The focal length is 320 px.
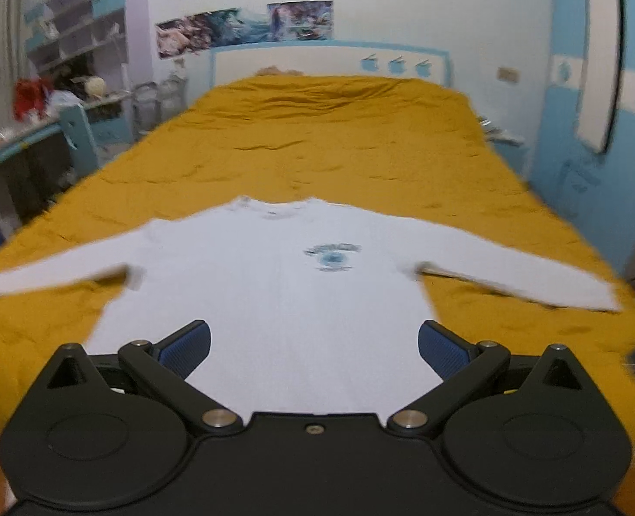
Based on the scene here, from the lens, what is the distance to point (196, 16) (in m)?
1.561

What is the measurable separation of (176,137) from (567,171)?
220.8 centimetres

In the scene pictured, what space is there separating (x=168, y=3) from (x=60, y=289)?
7.028 ft

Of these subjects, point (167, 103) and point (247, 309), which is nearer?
point (247, 309)

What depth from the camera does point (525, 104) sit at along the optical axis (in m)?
1.697

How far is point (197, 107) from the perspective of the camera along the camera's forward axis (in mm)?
1505

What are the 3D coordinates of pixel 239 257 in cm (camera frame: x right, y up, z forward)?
(-13.9, 0.1, 55.9)

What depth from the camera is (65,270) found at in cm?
48.2

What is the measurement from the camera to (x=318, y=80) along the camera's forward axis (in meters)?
1.546

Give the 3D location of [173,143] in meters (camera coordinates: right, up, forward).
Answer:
(-0.586, 0.466, 1.156)

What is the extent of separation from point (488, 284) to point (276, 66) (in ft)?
6.050

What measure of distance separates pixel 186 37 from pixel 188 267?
198.0cm

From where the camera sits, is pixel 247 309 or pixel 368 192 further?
pixel 368 192

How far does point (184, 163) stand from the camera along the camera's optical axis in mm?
984

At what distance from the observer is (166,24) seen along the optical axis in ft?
5.175

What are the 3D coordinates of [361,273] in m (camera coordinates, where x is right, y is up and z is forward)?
(0.070, -0.025, 0.515)

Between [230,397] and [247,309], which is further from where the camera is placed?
[247,309]

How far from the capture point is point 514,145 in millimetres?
1520

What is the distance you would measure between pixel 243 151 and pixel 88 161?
0.776 metres

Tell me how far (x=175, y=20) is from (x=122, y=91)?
60.4 centimetres

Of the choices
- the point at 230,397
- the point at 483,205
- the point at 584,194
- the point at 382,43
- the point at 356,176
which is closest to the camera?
the point at 230,397

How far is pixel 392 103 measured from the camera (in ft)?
4.926

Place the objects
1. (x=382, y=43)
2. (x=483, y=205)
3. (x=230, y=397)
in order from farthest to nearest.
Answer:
(x=382, y=43) → (x=483, y=205) → (x=230, y=397)
